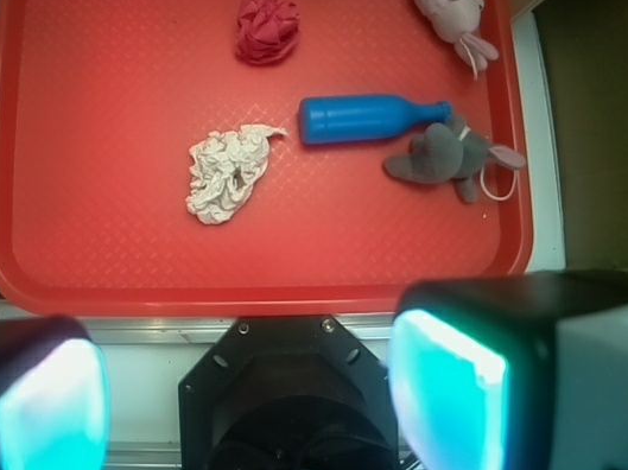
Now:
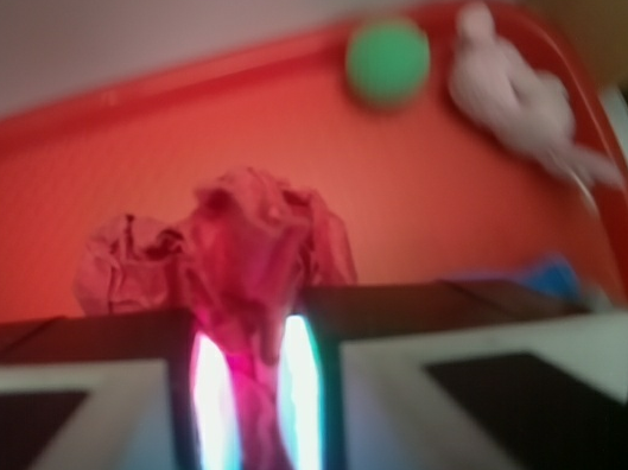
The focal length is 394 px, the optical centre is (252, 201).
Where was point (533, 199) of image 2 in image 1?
[446, 77]
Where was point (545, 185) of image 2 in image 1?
[458, 70]
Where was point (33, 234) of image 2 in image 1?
[114, 15]
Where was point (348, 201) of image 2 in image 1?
[326, 44]
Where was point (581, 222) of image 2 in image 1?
[475, 100]
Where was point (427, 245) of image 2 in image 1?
[369, 84]
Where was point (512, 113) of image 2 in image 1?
[442, 8]
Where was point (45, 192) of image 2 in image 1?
out of view
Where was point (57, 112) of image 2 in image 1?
out of view
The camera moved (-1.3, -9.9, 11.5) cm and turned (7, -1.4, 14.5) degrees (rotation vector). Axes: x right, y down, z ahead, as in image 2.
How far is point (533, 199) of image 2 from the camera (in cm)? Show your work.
Match in image 1: (446, 77)
Lens distortion: too large to triangulate
Depth by eye ≈ 20.3 cm
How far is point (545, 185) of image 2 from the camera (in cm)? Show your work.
Match in image 1: (458, 70)
Lens distortion: too large to triangulate
Depth by eye ≈ 20.5 cm
